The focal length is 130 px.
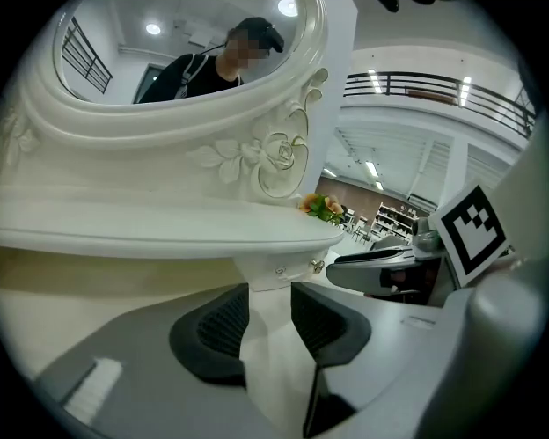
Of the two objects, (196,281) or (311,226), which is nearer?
(196,281)

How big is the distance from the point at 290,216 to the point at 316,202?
112mm

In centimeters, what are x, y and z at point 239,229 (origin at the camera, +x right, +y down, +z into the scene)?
(-3.1, 0.9, 11.7)

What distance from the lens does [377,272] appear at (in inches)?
4.21

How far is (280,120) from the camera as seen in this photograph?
7.58 inches

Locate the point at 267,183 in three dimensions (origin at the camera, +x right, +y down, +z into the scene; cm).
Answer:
(-1.3, -6.5, 23.1)

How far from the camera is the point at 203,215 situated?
0.400ft

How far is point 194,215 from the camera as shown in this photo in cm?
11.4

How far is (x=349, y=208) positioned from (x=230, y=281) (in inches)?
205.08

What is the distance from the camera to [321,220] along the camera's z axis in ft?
0.892

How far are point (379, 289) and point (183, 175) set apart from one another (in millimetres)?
260

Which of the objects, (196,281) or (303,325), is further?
(196,281)

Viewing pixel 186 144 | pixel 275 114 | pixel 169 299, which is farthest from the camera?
pixel 275 114

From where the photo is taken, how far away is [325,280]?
0.228m

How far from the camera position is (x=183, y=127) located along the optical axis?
0.372 feet

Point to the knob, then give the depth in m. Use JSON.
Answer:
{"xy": [318, 266], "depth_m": 0.192}

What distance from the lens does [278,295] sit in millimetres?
168

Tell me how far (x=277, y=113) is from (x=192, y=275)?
27.3 cm
